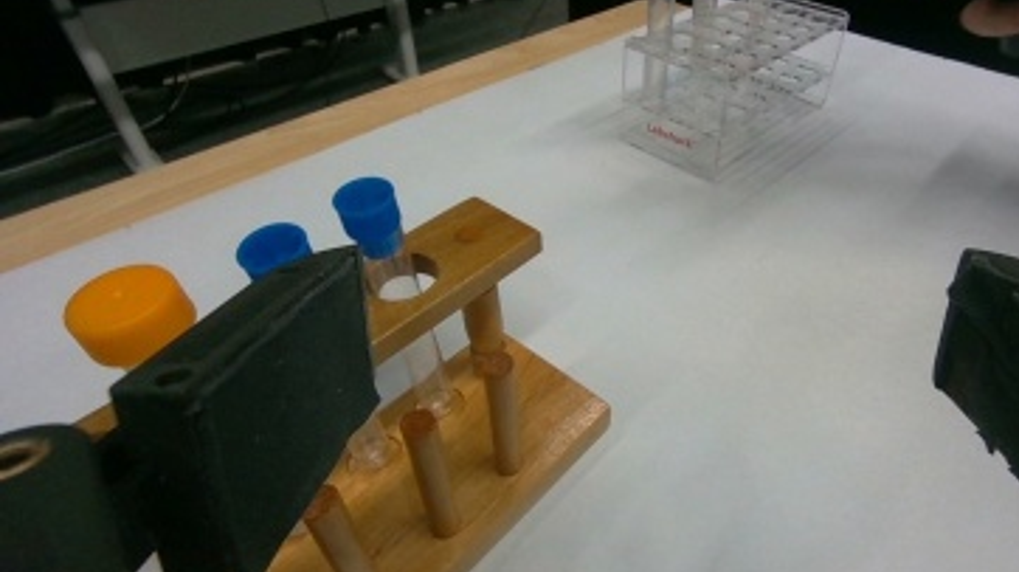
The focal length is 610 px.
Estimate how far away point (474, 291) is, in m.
0.198
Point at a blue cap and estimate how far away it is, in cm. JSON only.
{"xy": [367, 201], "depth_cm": 16.4}
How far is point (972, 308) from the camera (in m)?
0.082
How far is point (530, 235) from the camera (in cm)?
21.2
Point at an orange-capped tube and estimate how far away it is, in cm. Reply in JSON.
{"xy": [130, 311], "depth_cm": 12.5}
